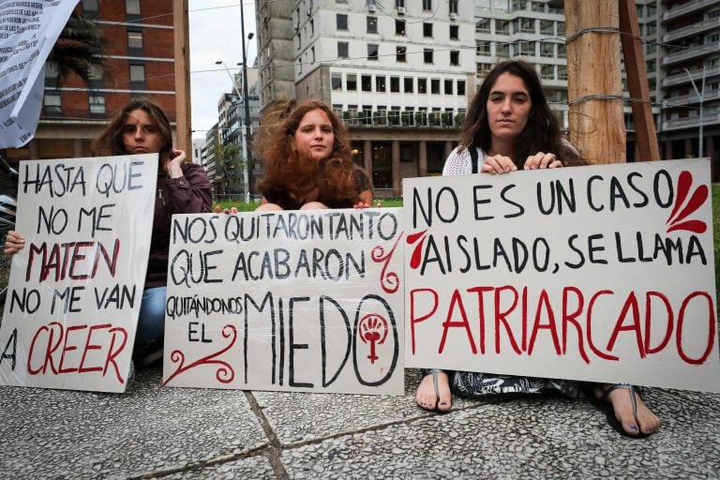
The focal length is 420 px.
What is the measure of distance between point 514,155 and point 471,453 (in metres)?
1.49

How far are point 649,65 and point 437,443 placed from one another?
58.1m

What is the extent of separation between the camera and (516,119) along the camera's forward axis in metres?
2.15

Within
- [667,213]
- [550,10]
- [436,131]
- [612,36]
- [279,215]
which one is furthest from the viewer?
[550,10]

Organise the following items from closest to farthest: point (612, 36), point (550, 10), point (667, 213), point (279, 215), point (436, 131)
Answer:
point (667, 213) < point (279, 215) < point (612, 36) < point (436, 131) < point (550, 10)

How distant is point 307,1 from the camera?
104ft

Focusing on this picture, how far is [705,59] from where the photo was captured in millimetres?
41000

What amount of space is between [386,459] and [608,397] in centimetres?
91

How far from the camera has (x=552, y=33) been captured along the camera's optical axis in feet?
150

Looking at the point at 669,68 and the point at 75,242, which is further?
the point at 669,68

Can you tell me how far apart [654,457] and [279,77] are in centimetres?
4334

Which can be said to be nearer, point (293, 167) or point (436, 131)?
point (293, 167)

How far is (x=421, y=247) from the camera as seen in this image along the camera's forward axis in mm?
1912

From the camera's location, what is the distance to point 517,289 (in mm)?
1781

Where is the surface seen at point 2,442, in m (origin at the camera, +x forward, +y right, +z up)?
(1.58, -1.33, -0.75)

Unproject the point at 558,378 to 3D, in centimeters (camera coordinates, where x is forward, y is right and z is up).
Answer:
(170, 79, -55)

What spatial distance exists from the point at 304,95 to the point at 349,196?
34440 millimetres

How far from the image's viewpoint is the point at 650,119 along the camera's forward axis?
2.91 m

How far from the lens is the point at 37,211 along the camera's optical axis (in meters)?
2.24

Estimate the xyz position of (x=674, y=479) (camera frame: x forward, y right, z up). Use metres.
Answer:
(1.24, 0.92, -0.70)

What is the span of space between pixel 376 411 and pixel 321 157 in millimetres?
1607

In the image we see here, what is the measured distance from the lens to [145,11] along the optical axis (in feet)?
110

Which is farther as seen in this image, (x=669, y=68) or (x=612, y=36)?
(x=669, y=68)
